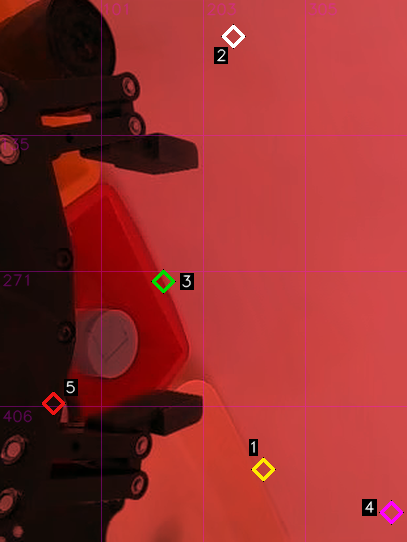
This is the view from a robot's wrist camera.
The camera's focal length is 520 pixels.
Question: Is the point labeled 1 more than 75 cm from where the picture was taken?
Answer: no

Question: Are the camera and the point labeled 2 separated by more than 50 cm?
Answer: no

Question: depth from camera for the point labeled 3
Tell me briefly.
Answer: The depth is 45.3 cm.

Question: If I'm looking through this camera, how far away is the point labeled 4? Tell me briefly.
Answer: 48.2 cm or so.

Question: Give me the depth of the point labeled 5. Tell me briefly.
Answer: Roughly 11.5 cm from the viewpoint.

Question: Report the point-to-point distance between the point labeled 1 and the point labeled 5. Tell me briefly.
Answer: Looks like 47.5 cm.

